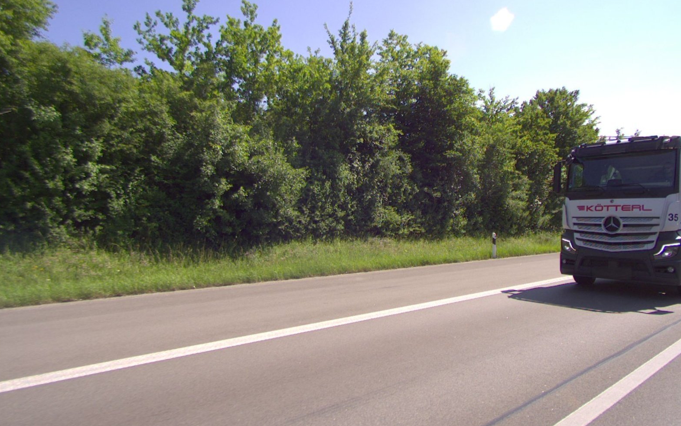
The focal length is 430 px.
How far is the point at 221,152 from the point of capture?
13.3 m

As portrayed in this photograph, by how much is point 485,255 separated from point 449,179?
20.7 ft

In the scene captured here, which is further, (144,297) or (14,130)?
(14,130)

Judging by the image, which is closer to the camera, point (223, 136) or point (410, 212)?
point (223, 136)

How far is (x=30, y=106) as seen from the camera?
11220mm

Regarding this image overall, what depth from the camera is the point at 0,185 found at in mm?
10803

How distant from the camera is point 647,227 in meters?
8.40

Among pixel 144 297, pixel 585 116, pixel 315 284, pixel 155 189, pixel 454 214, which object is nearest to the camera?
pixel 144 297

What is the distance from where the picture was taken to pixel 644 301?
7.89 metres

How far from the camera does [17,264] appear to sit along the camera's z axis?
1032 centimetres

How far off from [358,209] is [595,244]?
31.9 feet

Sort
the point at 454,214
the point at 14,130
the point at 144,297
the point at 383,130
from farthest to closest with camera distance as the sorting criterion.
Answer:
the point at 454,214, the point at 383,130, the point at 14,130, the point at 144,297

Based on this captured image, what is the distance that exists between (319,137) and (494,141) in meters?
12.6

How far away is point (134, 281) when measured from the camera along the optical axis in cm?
915

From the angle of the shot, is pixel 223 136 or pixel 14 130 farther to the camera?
pixel 223 136

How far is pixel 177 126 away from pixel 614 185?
13.3 metres

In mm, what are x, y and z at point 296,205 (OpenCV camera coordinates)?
(-1614, -268, 15850)

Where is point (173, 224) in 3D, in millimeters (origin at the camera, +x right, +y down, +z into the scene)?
(-5128, 360, 13348)

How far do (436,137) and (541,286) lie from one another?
15046 millimetres

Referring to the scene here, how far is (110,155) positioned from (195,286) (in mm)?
5694

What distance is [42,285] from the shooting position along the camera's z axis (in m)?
8.40

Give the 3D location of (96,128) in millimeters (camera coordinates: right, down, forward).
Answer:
(-6836, -2284, 12216)

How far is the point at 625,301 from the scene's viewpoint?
25.9ft
